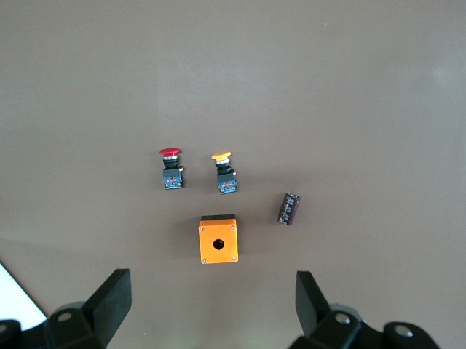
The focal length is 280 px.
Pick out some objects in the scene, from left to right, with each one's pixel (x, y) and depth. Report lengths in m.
1. yellow push button switch: [217, 233]; 0.536 m
2. black cylindrical capacitor: [289, 206]; 0.571 m

